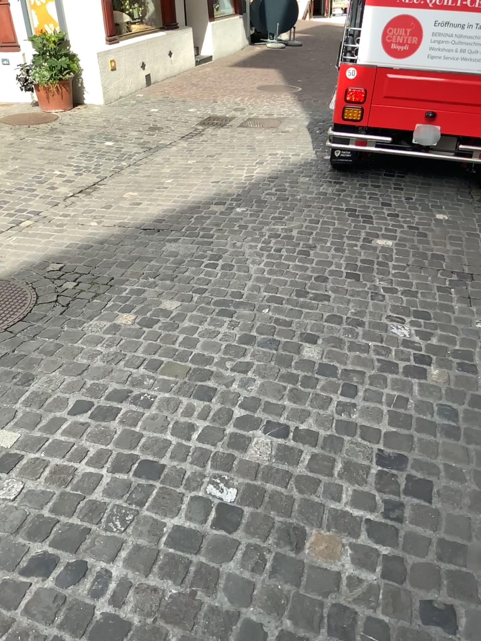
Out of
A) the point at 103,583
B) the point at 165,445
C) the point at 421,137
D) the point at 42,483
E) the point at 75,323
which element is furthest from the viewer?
the point at 421,137

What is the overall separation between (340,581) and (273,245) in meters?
2.35

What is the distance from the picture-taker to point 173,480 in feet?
6.03

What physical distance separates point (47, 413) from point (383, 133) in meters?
3.32

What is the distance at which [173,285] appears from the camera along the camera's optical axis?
10.1ft

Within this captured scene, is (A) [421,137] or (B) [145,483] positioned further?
(A) [421,137]

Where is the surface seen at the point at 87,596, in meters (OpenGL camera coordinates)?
(-0.42, -0.79, -1.49)

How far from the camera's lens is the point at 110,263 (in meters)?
3.37

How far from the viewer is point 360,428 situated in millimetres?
2082

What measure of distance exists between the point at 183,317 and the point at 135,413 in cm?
74

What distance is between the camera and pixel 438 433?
2.06 metres

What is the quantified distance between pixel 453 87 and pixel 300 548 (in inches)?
141

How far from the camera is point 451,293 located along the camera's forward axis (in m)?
3.03

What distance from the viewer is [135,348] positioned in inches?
99.4

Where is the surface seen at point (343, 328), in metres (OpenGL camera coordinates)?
(0.52, -0.07, -2.69)

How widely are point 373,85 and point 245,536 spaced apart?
356cm

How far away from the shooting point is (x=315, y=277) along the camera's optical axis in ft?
10.3

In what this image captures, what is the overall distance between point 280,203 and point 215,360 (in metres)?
2.18

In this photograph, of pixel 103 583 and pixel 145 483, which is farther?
pixel 145 483

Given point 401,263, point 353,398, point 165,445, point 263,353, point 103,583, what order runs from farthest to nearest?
point 401,263
point 263,353
point 353,398
point 165,445
point 103,583

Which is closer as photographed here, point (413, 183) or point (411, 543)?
point (411, 543)

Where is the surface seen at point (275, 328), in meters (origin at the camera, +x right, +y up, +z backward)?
(0.18, -0.07, -2.67)

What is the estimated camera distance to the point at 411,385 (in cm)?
231
